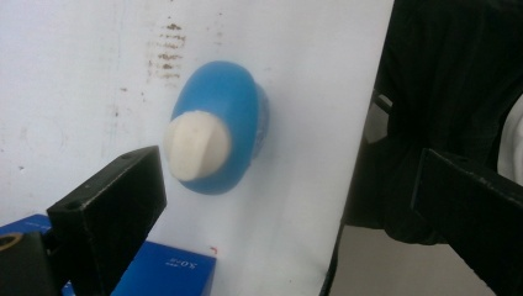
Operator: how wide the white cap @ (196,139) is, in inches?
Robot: 1.3 inches.
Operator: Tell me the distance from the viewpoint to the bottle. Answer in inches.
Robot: 5.1 inches.
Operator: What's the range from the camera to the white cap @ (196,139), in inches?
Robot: 4.9 inches.
